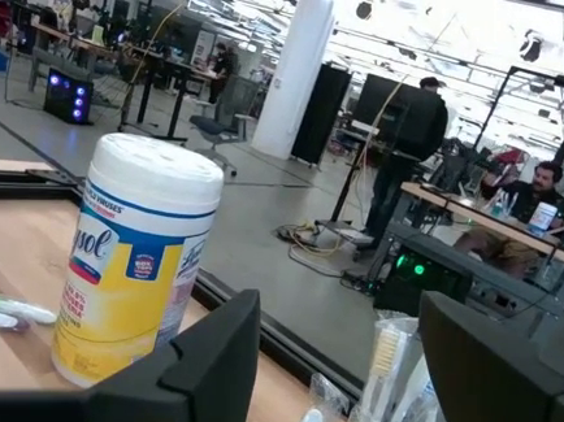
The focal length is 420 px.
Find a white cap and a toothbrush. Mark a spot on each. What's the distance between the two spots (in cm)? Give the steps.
White cap: pixel (151, 166), depth ≈ 31.2 cm
Toothbrush: pixel (9, 307), depth ≈ 41.5 cm
Difference in the image plane ≈ 21.4 cm
Depth difference = 41.5 - 31.2 = 10.3 cm
Straight-line distance = √(difference in the image plane² + depth difference²) = √(21.4² + 10.3²) = 23.7 cm
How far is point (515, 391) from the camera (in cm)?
6.6
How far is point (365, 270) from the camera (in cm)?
360.9
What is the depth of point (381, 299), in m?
3.044
